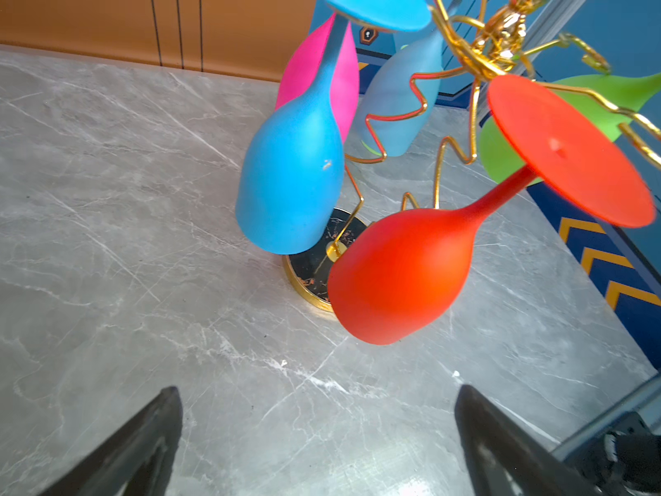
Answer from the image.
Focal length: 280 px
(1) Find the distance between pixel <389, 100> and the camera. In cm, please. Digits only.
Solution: 30.6
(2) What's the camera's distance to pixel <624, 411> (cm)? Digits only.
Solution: 47.9
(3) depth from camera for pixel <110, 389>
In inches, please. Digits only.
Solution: 10.4
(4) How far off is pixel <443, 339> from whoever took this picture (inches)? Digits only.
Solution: 16.7
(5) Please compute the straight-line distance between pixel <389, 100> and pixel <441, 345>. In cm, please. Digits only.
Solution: 32.3
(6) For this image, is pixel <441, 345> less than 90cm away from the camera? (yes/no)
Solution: Yes
